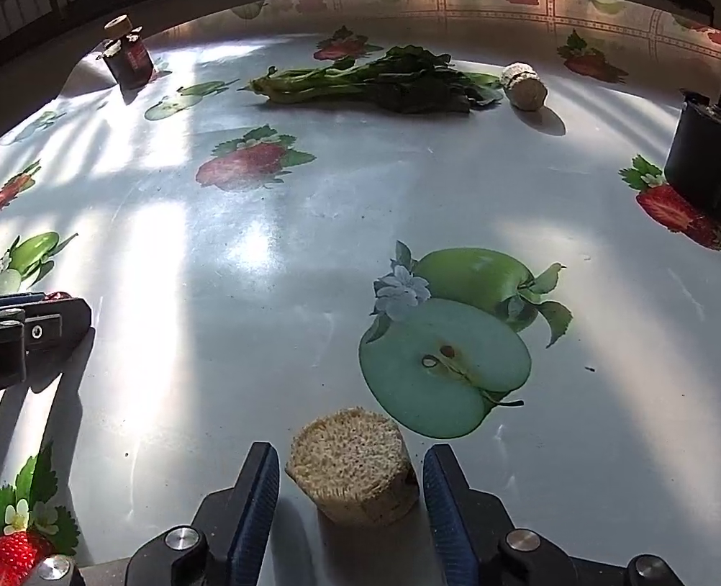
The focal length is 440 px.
Which is farther away in this picture, the tan cork-like cylinder seen at (x=355, y=466) or the spot at (x=89, y=316)?
The more distant is the spot at (x=89, y=316).
how far apart the spot at (x=47, y=280) and the tan cork-like cylinder seen at (x=355, y=466)
Answer in inches.
I get 8.2 inches.
does the camera sit more than 5 inches from the spot at (x=326, y=214)
yes
Compared with the spot at (x=330, y=20), is the spot at (x=4, y=402) farther from the camera?
no
How far does the spot at (x=47, y=280) lie from the point of view of this shot? Answer in inches.
Somewhere near 8.0 inches.
For this image, determine the depth of the spot at (x=190, y=181). Answer in inches.
9.9 inches from the camera.
Quick one: depth of the spot at (x=121, y=124)? Answer in inches.
About 14.3 inches from the camera.
